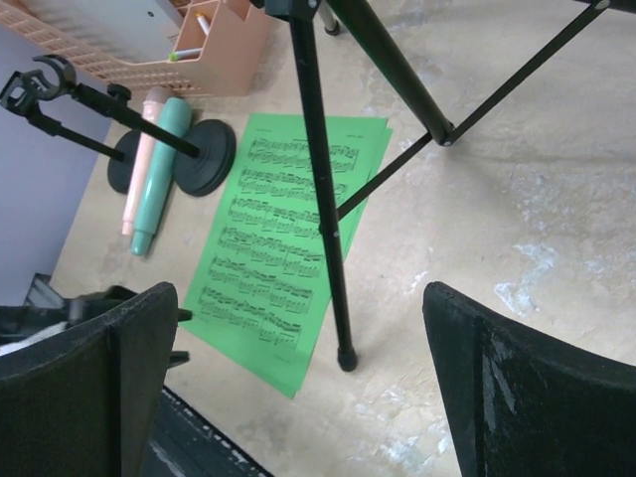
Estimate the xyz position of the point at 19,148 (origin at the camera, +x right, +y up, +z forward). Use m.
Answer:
(-0.512, 0.154, 0.719)

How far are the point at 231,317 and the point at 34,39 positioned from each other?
20.34 inches

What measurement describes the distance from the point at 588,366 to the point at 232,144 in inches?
21.39

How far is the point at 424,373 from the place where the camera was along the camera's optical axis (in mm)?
371

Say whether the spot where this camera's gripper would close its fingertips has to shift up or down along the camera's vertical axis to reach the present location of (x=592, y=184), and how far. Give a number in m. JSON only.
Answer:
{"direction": "up", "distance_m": 0.059}

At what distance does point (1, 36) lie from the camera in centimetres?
66.5

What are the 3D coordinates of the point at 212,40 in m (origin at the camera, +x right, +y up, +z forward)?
(-0.131, 0.245, 0.531)

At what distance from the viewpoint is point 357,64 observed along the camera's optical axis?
500 mm

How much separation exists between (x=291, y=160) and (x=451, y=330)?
41.8cm

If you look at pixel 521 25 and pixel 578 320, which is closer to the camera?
pixel 578 320

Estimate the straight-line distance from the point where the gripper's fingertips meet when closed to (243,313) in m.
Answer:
0.366

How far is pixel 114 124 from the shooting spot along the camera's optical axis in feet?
2.586

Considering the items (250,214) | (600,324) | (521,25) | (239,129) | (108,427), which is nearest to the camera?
(108,427)

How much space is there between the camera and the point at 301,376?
17.20 inches

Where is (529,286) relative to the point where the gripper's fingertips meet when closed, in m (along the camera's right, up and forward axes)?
(0.173, -0.021, 0.195)

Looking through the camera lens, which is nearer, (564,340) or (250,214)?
(564,340)

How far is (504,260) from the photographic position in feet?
1.180

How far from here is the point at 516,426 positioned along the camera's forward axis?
0.282 feet

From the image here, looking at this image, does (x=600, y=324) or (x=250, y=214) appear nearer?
(x=600, y=324)

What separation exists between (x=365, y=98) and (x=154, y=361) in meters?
0.416

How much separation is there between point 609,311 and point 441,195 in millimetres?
161

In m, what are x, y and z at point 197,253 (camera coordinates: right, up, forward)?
(-0.161, -0.021, 0.570)

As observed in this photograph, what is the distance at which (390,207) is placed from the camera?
16.93 inches

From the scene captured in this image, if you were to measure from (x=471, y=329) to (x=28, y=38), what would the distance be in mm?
766

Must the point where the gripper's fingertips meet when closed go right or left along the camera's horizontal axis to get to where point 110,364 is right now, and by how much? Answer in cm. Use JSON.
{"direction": "left", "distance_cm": 4.1}

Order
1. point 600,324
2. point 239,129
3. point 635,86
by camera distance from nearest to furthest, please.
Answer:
point 600,324 < point 635,86 < point 239,129

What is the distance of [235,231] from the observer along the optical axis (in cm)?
54.2
